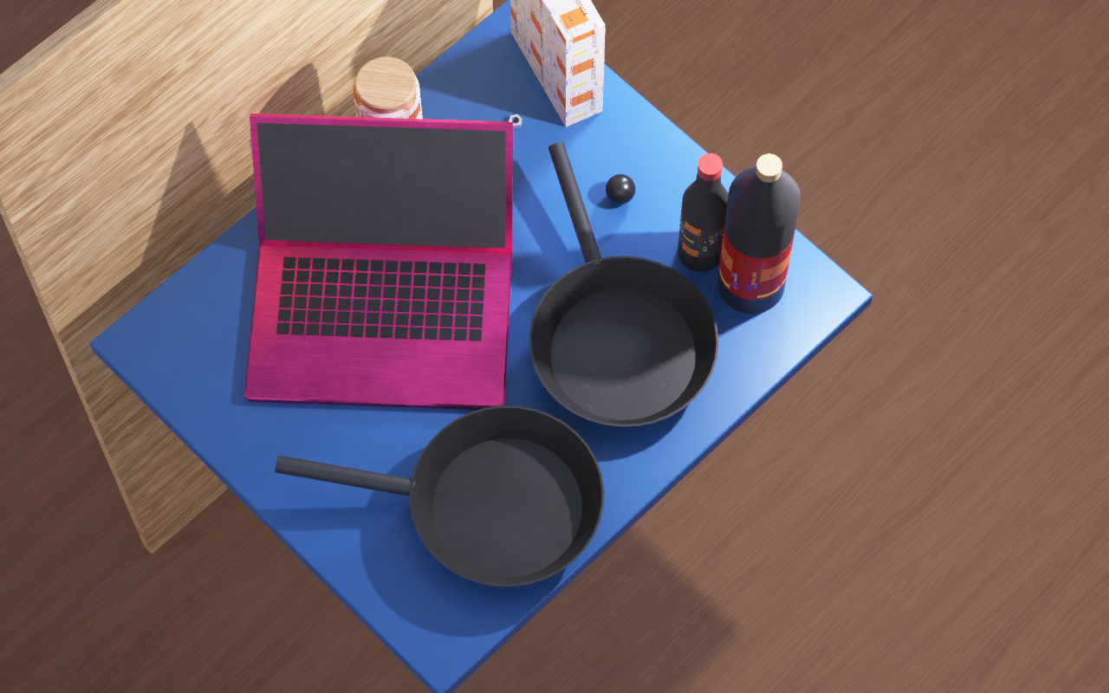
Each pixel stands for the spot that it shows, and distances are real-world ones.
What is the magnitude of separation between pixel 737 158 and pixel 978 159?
0.420 meters

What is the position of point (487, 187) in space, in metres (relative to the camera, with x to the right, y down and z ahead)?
(-0.086, -0.203, 3.132)

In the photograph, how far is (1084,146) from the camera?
429.7 cm

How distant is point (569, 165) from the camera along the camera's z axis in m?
3.193

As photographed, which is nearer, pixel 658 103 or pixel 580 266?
pixel 580 266

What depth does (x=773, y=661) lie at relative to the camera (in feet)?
12.778

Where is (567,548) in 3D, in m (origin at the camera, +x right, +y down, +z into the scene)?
(0.017, 0.250, 3.030)

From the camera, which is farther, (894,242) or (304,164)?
(894,242)

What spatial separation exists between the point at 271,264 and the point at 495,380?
1.103ft

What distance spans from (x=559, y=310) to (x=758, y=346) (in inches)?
10.24

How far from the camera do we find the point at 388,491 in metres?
3.026

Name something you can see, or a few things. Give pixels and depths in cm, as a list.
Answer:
- laptop (381, 262): 319.3 cm

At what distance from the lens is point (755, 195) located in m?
2.941

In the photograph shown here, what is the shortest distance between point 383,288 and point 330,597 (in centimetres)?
91.2

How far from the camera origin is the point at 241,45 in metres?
3.073

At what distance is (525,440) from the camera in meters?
3.094

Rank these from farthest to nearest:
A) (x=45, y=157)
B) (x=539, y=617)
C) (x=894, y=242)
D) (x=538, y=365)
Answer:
(x=894, y=242)
(x=539, y=617)
(x=538, y=365)
(x=45, y=157)

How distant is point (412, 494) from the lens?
3021mm
